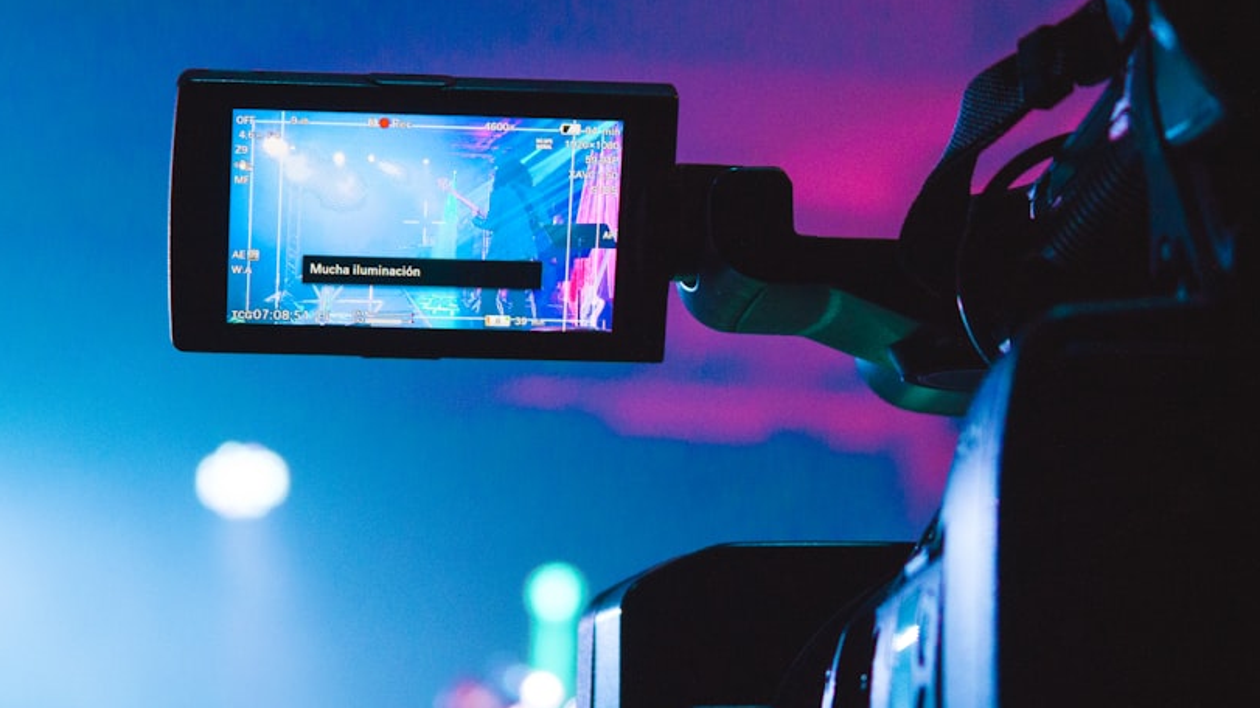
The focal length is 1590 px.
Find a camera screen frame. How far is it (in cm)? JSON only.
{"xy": [445, 275], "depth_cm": 31.8}
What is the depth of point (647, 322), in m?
0.319
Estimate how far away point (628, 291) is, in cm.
31.9
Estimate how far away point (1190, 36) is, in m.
0.220
